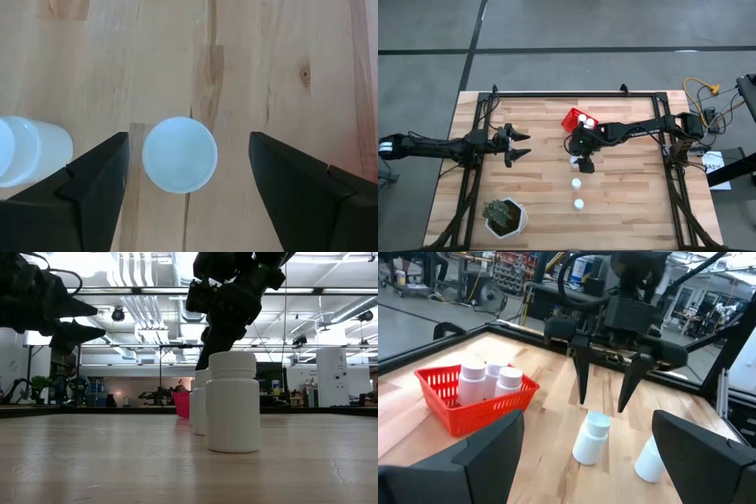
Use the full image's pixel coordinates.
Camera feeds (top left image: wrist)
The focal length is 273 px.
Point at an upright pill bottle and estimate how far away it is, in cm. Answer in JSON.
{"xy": [181, 154], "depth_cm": 12.7}
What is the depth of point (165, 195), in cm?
19.1
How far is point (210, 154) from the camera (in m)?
0.127
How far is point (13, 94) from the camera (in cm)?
21.1
